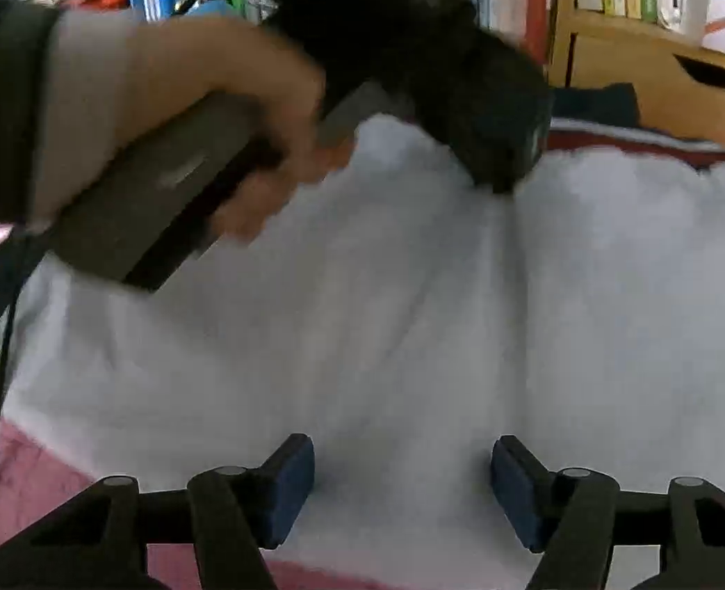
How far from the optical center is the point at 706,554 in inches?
2.18

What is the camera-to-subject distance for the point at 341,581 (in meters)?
0.130

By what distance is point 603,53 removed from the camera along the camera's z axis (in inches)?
13.66

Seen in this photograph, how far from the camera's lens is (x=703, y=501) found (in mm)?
71

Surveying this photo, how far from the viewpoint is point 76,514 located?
0.239ft

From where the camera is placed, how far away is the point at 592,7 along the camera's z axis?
36.3 cm

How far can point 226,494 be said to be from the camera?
0.084m

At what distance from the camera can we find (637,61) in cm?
33.9

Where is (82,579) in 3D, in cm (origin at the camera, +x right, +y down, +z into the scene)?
(-3.8, 3.7, 5.4)

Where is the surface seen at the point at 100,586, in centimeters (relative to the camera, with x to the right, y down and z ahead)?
(-3.5, 3.7, 5.3)

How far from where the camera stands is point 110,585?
54 millimetres
